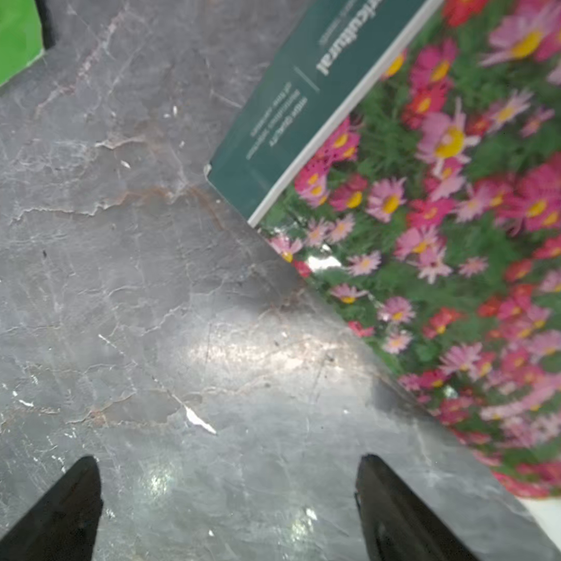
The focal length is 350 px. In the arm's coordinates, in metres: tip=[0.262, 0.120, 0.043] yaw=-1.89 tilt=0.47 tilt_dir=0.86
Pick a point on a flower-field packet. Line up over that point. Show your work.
Flower-field packet: at (476, 153)
Spot straight below the gripper: (276, 394)
Offset right in the picture ≈ 0.048 m
Offset up in the picture ≈ 0.078 m
Picture right, in the arm's axes = (cos(yaw), sin(yaw)) = (cos(-1.89), sin(-1.89)) = (-0.314, -0.949)
Picture up, in the arm's axes = (-sin(yaw), cos(yaw)) = (0.949, -0.314)
Move = offset right * picture right + offset up * picture up = 0.048 * (-0.314, -0.949) + 0.078 * (0.949, -0.314) = (0.059, -0.070) m
New position = tip + move = (0.262, 0.120) + (0.059, -0.070) = (0.321, 0.050) m
Length of the move = sqrt(0.059^2 + (-0.070)^2) = 0.092 m
Lined up before the move (within 0.02 m)? 0.092 >= 0.02, so no
